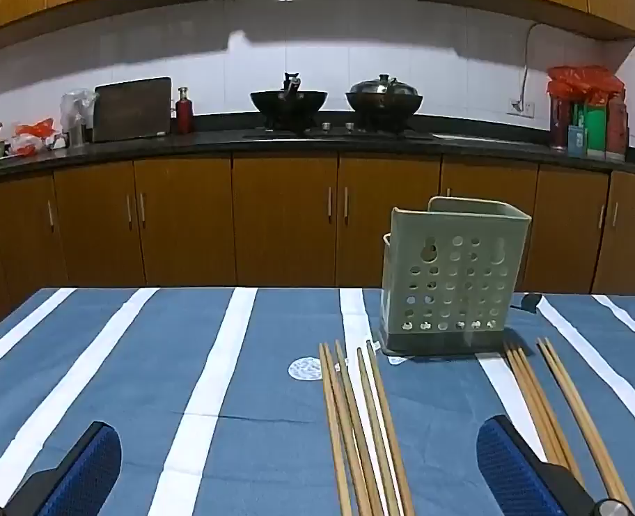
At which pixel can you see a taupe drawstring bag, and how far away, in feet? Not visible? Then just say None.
None
